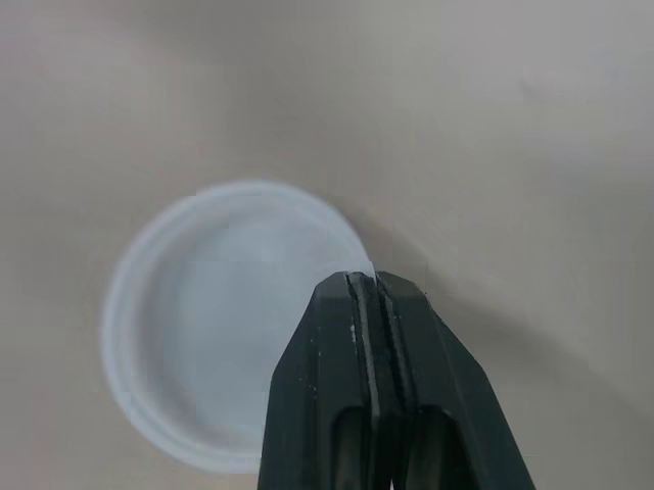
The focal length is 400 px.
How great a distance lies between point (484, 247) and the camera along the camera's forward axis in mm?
111

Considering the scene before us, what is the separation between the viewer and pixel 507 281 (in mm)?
108

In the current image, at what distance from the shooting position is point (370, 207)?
110 millimetres

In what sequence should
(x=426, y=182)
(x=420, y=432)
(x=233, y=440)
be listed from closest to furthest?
(x=420, y=432) → (x=233, y=440) → (x=426, y=182)

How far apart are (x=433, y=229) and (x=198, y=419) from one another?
76 millimetres

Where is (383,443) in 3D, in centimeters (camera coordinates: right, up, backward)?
(0.8, -2.9, -5.9)

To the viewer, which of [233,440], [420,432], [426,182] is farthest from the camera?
[426,182]

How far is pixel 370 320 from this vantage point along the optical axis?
0.071 m

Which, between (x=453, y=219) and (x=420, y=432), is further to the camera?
(x=453, y=219)

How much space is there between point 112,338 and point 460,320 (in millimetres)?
86

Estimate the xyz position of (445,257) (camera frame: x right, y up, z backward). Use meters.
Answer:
(0.032, -0.003, -0.109)

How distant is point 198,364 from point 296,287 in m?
0.030

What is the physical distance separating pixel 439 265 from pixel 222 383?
6.3 cm

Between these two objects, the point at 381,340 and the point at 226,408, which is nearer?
the point at 381,340

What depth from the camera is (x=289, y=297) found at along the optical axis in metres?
0.103

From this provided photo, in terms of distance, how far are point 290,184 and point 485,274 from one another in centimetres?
5.9

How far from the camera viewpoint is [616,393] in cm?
9.9

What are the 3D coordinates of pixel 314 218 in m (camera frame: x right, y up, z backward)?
(-0.004, 0.007, -0.102)

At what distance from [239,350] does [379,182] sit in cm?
5.9

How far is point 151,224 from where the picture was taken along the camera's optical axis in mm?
98

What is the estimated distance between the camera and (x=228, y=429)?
3.56 inches

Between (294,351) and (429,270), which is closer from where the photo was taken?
(294,351)

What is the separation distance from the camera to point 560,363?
102mm
